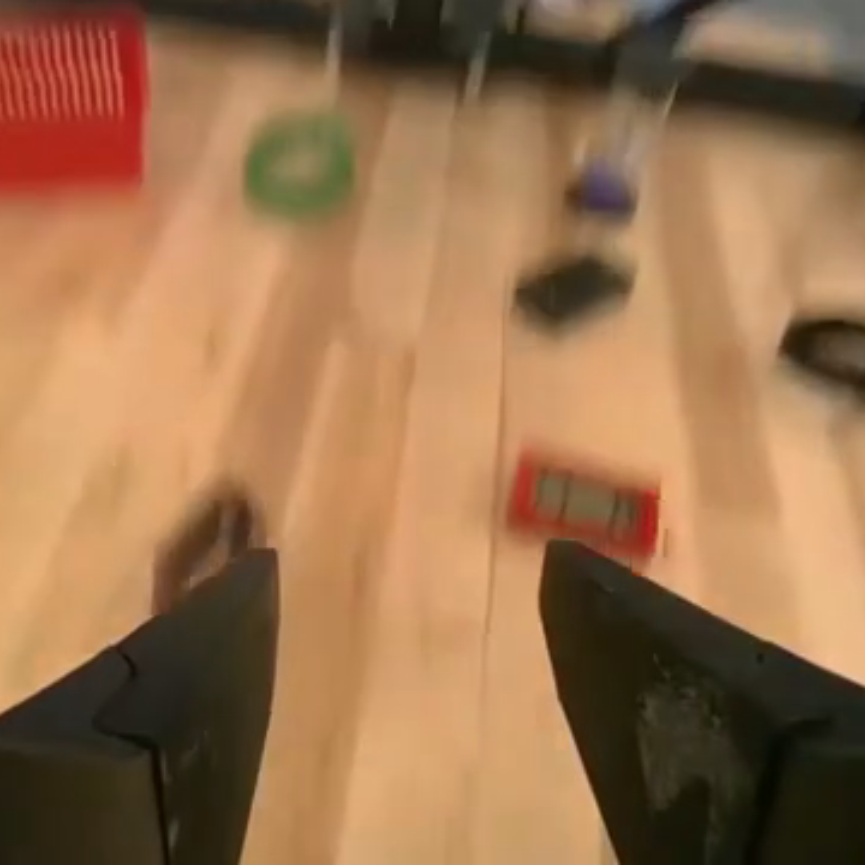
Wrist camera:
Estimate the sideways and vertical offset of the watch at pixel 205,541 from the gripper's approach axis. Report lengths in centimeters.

The gripper should go 7.0 cm to the left and 9.4 cm down.

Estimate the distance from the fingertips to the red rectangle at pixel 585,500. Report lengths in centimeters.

Around 24.7 cm, I'd say.

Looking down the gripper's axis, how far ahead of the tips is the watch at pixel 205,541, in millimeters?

About 192 mm along the axis.

